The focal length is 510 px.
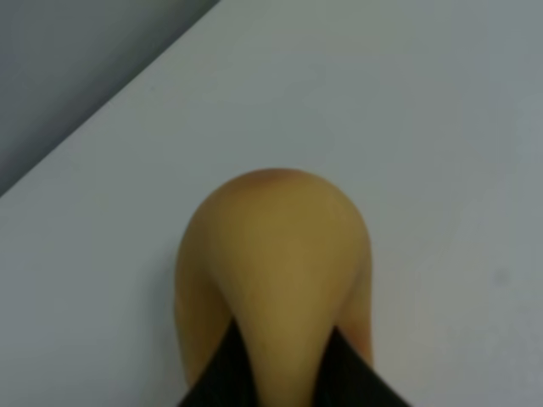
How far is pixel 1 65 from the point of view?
0.588ft

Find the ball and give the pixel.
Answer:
[276, 253]

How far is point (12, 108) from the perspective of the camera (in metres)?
0.192
